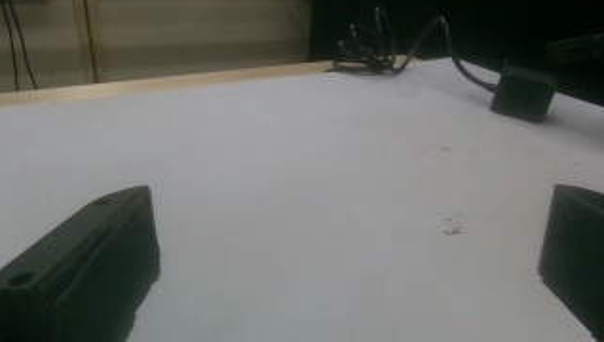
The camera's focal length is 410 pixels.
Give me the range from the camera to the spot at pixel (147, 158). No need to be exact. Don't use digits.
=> twelve inches
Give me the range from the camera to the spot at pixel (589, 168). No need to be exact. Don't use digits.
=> fifteen inches
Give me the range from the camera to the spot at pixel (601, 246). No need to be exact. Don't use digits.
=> three inches
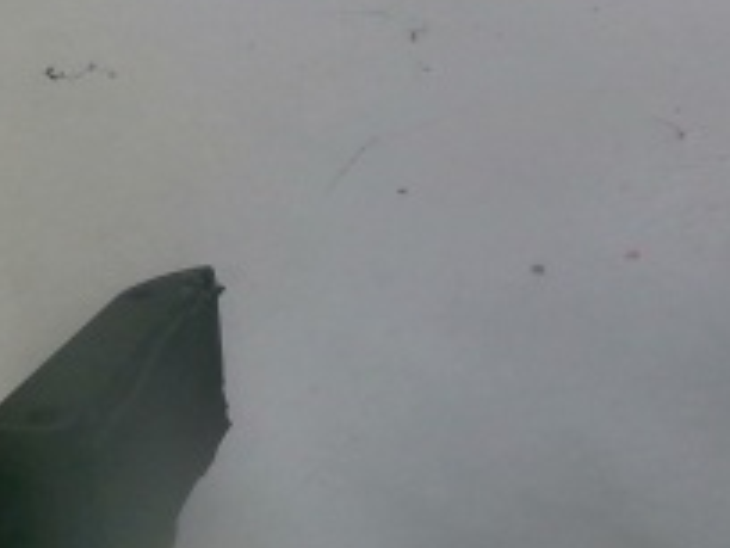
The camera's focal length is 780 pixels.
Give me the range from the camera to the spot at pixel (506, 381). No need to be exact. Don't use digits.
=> six inches
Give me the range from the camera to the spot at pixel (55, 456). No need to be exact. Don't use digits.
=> three inches
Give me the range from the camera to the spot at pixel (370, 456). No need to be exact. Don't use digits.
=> six inches
